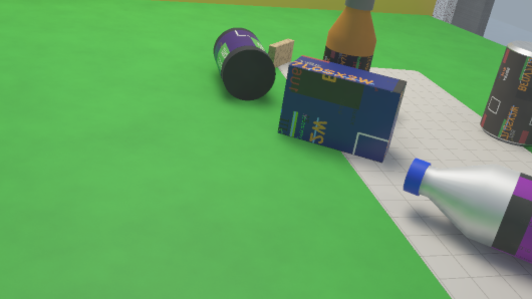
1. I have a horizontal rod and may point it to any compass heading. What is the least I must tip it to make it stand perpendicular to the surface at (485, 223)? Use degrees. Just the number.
3
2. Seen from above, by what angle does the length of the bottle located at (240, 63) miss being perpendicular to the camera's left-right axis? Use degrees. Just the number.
15
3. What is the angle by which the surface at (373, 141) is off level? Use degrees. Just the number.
90
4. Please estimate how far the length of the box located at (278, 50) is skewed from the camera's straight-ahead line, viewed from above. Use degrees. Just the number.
25
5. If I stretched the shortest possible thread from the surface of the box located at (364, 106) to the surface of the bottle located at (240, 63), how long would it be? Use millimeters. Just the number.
52
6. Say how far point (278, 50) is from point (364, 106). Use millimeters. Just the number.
269
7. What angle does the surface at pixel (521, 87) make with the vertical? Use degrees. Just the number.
0
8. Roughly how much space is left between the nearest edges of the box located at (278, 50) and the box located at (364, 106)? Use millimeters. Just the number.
178
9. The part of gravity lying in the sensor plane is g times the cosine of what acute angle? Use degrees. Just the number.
26
